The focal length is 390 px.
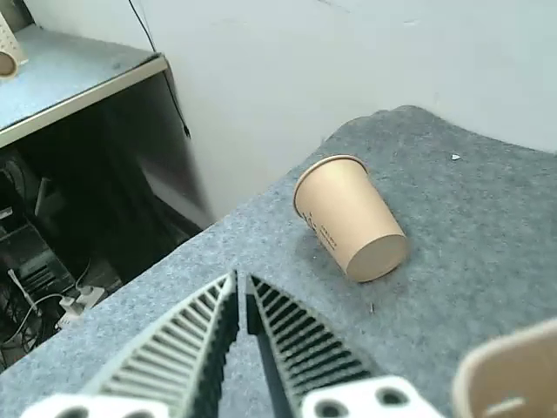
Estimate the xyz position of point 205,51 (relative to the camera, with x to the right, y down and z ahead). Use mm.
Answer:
(-114, -270, 702)

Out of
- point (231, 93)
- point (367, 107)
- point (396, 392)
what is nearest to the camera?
point (396, 392)

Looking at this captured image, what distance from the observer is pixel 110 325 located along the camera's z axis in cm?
31.0

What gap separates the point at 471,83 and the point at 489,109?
0.033m

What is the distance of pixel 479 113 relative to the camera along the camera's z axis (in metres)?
0.411

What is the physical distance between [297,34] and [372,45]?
116mm

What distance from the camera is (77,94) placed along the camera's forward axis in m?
0.779

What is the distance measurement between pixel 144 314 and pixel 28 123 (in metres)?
0.611

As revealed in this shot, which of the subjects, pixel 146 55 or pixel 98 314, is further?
pixel 146 55

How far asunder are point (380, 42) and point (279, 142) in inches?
11.03

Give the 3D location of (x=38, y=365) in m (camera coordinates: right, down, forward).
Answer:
(-0.177, 0.123, 0.304)

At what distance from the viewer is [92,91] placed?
78.5cm

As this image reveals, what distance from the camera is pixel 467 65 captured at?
394mm

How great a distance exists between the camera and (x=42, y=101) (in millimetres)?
775

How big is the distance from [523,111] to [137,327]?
39.9 cm

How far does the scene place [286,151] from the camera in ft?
2.277

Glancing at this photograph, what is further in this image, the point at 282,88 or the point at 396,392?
the point at 282,88

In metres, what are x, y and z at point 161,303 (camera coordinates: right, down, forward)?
(-0.087, 0.079, 0.317)

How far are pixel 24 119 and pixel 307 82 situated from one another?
54.6 centimetres

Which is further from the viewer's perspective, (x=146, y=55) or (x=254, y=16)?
(x=146, y=55)

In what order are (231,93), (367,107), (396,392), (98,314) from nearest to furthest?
(396,392) → (98,314) → (367,107) → (231,93)

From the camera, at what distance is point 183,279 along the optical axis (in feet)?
1.087

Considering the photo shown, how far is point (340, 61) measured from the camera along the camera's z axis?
1.635ft
